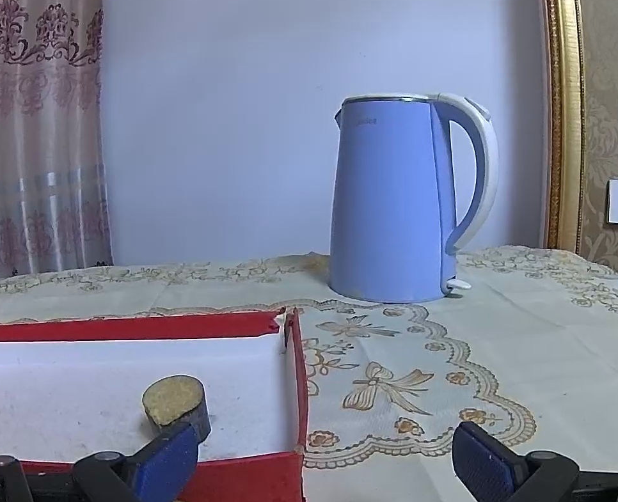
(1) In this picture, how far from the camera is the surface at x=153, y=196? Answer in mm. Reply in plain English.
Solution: The camera sees the surface at x=153, y=196 at a depth of 1343 millimetres.
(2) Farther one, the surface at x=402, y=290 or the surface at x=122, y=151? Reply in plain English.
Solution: In terms of distance to the camera, between the surface at x=402, y=290 and the surface at x=122, y=151 the larger belongs to the surface at x=122, y=151.
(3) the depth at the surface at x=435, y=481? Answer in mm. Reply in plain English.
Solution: Relative to the camera, the surface at x=435, y=481 sits at a depth of 214 millimetres.
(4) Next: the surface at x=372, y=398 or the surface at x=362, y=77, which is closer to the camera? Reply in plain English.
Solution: The nearer to the camera, of the surface at x=372, y=398 and the surface at x=362, y=77, is the surface at x=372, y=398.
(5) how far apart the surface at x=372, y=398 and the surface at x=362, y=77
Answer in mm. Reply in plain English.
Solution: Between the surface at x=372, y=398 and the surface at x=362, y=77, the distance is 950 millimetres.
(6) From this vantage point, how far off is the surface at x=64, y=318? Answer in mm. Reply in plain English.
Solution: From where the picture was taken, the surface at x=64, y=318 is about 480 millimetres away.
